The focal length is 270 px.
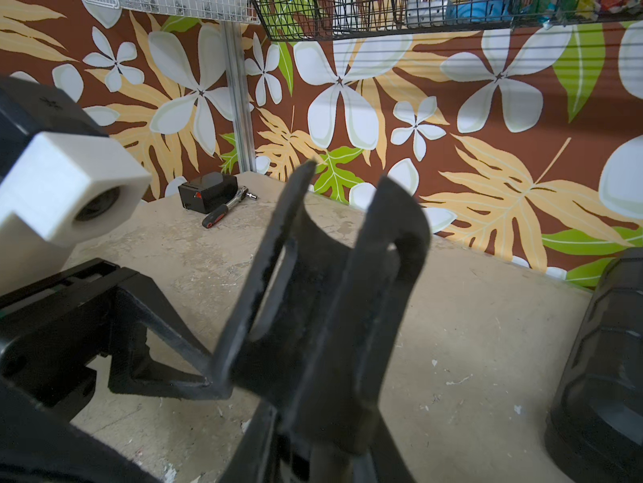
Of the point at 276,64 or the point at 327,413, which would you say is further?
the point at 276,64

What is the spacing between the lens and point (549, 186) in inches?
15.42

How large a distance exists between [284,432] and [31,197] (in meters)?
0.098

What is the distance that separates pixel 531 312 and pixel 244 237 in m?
0.425

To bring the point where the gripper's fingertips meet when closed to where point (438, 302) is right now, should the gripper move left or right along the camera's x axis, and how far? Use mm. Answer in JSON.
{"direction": "right", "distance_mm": 151}

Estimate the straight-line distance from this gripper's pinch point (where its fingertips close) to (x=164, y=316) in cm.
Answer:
9.8

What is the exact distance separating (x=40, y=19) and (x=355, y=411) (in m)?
0.698

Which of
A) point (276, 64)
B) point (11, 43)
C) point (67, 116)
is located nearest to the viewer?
point (67, 116)

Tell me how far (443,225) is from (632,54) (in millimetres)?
284

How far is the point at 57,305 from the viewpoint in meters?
0.117

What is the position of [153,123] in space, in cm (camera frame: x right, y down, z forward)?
(-38.1, -24.8, 60.0)

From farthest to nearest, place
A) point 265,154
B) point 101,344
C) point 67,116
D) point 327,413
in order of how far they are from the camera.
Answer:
point 265,154, point 101,344, point 67,116, point 327,413

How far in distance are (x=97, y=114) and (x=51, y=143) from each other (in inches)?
23.86

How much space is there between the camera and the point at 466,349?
0.962 feet

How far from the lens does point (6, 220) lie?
0.081 m

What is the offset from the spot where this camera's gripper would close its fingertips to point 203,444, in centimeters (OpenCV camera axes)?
(-9.3, 10.2, 12.1)

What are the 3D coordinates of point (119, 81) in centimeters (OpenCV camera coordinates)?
(-40.6, -29.8, 52.9)

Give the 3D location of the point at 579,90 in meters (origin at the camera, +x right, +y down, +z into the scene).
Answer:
(0.312, -0.171, 0.338)

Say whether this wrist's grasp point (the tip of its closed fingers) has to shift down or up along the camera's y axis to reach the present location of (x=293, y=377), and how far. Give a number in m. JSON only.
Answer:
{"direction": "up", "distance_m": 0.021}

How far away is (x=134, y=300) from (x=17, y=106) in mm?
93

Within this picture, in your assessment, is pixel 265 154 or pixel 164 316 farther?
pixel 265 154

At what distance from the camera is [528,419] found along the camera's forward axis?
0.776 feet

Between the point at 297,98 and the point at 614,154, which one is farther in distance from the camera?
the point at 297,98

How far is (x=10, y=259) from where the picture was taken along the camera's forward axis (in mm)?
97

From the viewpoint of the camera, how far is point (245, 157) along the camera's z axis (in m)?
0.791

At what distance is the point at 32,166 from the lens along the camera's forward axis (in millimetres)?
78

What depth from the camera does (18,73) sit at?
0.425m
